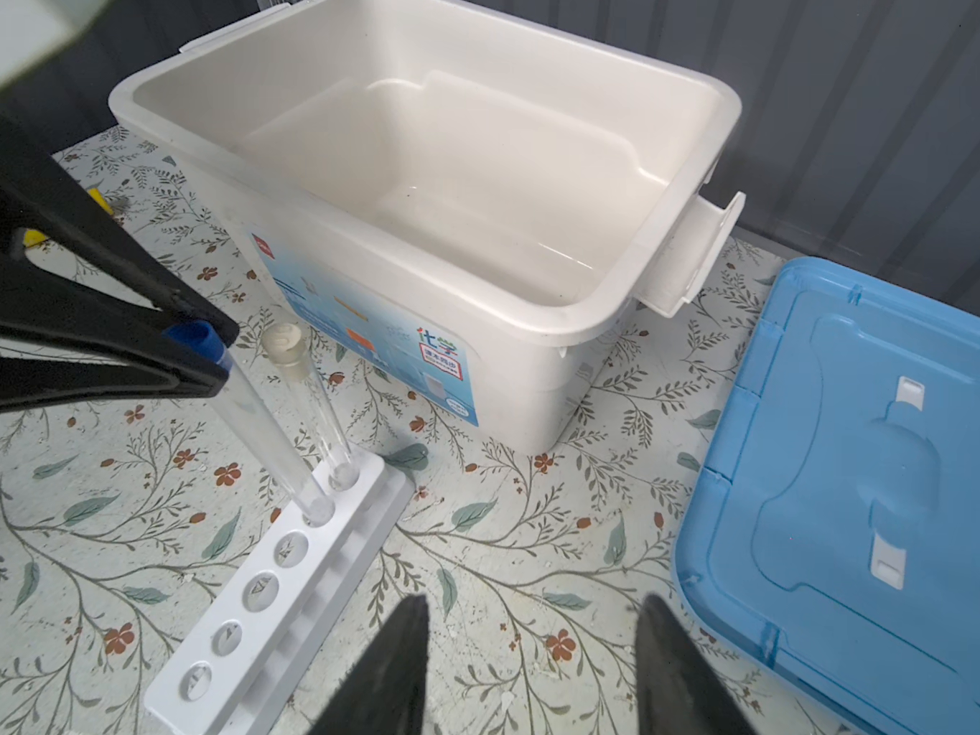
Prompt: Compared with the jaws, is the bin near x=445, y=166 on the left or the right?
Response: left

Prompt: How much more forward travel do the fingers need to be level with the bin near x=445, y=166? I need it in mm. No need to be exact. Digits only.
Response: 434

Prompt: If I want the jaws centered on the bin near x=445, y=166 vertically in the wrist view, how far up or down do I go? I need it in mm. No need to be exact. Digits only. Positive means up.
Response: +21

